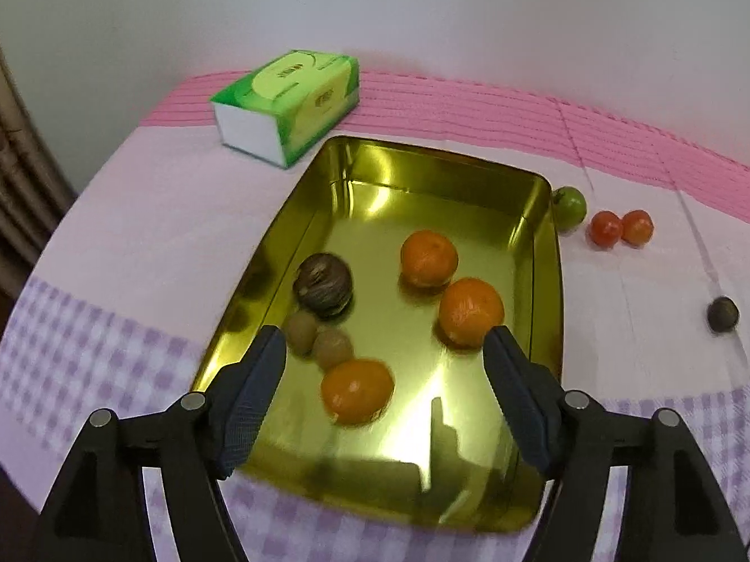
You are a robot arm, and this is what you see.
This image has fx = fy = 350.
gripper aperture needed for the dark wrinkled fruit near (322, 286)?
Around 3.8 centimetres
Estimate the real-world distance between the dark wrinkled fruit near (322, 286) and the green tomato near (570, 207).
Around 19.6 centimetres
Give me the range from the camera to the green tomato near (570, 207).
Around 24.7 centimetres
